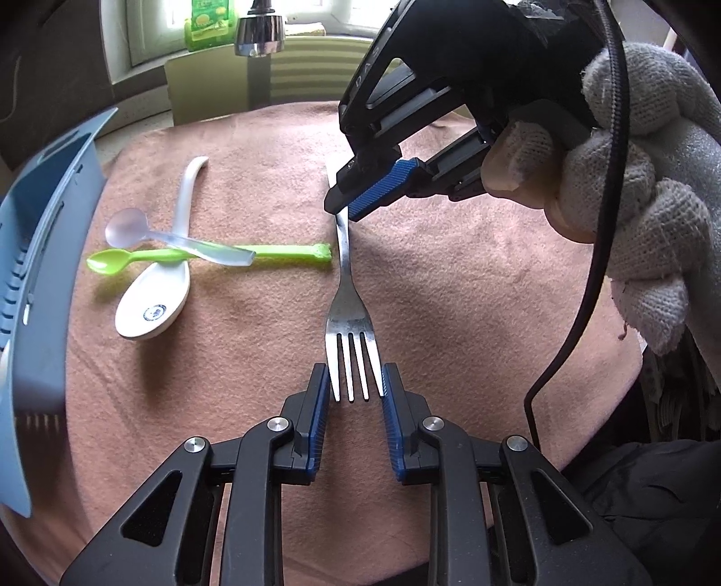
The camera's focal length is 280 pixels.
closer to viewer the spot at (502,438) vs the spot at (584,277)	the spot at (502,438)
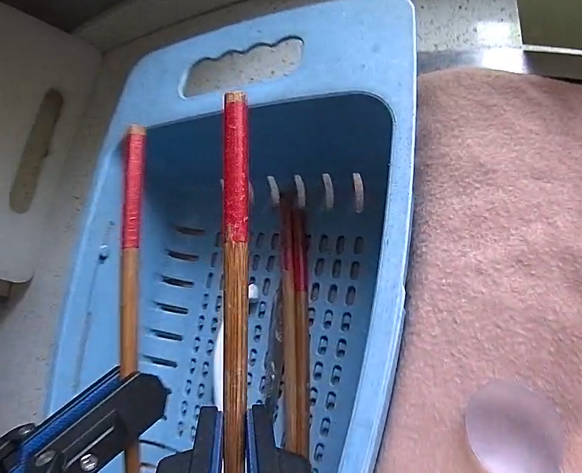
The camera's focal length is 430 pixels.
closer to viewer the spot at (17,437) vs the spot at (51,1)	the spot at (17,437)
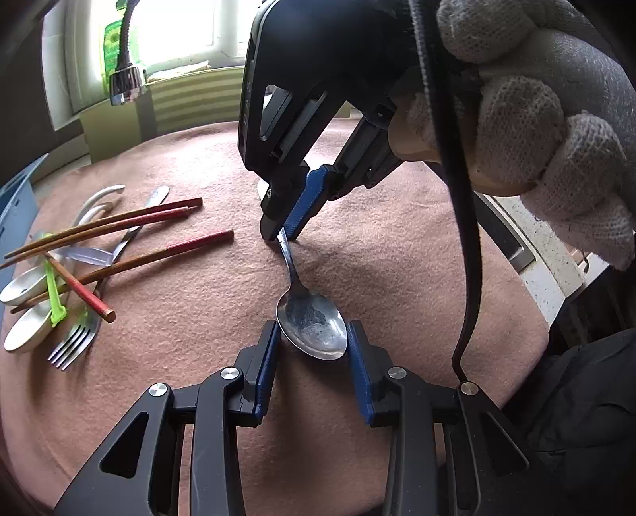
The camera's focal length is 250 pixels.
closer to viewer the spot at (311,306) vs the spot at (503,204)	the spot at (311,306)
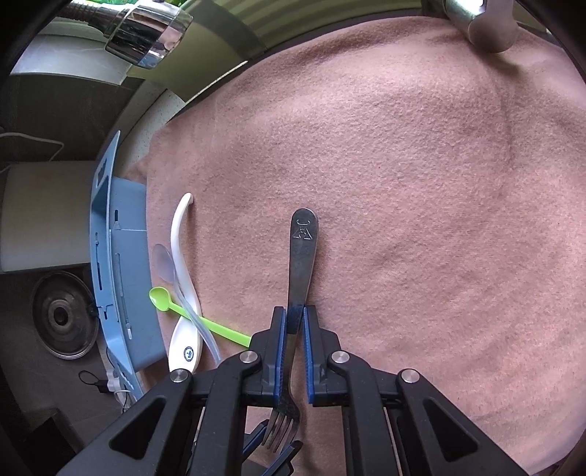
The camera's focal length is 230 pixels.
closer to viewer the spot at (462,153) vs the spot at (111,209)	the spot at (462,153)
